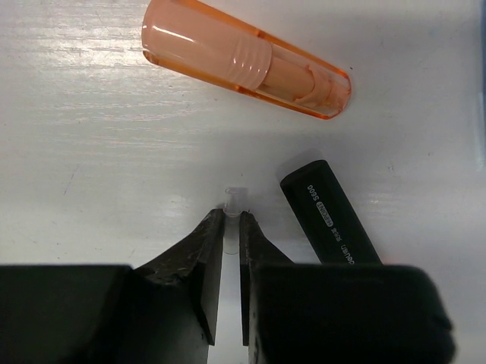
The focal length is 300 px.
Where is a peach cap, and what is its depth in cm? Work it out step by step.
Pixel: (243, 64)
Edges: (143, 21), (350, 92)
Span in the image = sqrt((350 - 143)**2 + (92 - 21)**2) = 219 px
Actual span ~ 8.5 cm
Depth = focal length * actual span / span in the image = 300 * 8.5 / 219 = 11.6 cm
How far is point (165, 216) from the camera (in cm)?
15.0
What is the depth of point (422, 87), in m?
0.129
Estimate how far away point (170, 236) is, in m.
0.154
